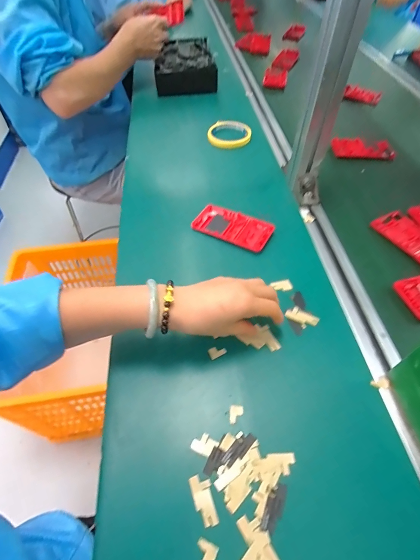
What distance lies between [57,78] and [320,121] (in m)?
0.529

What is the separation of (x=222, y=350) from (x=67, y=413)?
61.7 cm

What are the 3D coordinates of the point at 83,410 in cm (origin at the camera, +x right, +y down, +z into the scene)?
(-32.2, 33.2, 77.9)

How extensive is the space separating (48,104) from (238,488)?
802 mm

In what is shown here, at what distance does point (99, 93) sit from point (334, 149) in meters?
0.549

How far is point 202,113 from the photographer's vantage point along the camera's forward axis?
31.29 inches

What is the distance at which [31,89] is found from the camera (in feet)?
2.091

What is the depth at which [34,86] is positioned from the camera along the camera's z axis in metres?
0.630

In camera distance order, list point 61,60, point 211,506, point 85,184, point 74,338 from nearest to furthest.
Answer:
point 211,506 < point 74,338 < point 61,60 < point 85,184

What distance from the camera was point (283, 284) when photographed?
42.3 cm

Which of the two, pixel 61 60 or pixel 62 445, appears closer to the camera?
pixel 61 60

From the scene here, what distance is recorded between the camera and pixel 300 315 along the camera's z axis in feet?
1.299

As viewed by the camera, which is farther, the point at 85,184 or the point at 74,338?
the point at 85,184

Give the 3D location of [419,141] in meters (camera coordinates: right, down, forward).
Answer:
(0.498, -0.328, 0.729)

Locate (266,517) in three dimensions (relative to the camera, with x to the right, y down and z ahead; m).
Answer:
(0.050, 0.212, 0.273)

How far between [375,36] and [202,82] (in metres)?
0.980

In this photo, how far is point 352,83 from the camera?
773 mm

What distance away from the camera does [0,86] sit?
69.4 cm

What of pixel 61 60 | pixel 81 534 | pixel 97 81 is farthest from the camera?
pixel 97 81

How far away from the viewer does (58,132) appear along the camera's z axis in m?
0.775

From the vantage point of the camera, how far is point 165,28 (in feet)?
2.420

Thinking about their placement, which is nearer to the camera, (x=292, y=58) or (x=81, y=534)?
(x=81, y=534)

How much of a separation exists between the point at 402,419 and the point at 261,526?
17.8 cm
